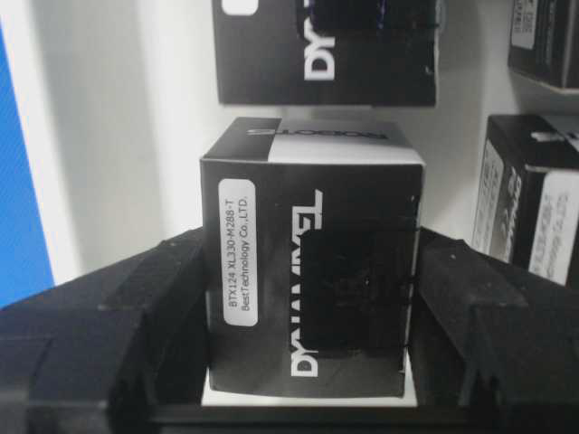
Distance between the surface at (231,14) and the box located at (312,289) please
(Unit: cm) approximately 6.2 centimeters
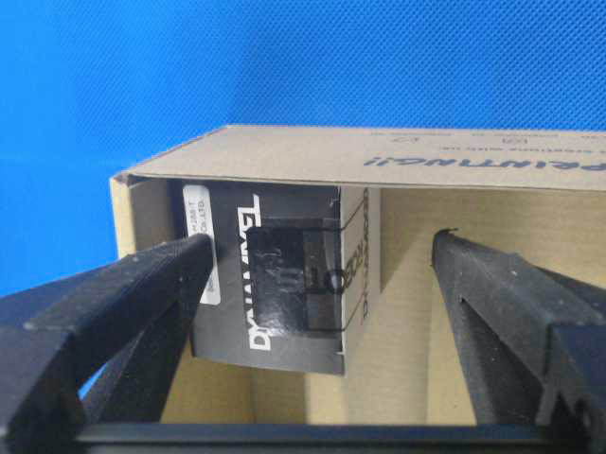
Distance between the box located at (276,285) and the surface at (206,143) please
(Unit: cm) approximately 5.0 centimeters
